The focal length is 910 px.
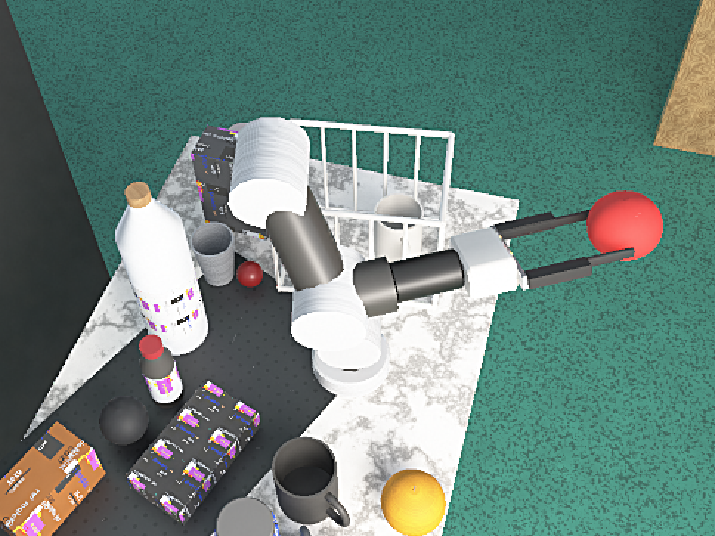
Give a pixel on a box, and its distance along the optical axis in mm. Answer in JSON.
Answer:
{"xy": [43, 488], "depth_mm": 1102}

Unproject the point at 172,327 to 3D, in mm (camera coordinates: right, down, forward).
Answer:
(-256, 82, 1241)

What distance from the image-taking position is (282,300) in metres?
1.355

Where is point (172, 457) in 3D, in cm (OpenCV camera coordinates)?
(-23.9, 24.3, 116.7)

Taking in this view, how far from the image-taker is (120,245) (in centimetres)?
112.0

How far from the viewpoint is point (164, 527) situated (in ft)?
3.782

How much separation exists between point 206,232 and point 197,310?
141 mm

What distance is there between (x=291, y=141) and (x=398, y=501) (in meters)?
0.454

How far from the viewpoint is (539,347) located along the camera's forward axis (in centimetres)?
204.7

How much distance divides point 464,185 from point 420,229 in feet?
3.362

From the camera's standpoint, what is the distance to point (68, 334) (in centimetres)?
193.9

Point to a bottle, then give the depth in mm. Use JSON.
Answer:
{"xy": [160, 372], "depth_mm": 1177}

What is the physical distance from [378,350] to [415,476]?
160 mm

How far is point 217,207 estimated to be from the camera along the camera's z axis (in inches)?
54.97

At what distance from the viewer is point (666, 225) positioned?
2.246 m

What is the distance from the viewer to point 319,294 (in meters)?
0.969

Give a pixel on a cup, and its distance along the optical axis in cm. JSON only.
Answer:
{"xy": [214, 244], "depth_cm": 136.4}
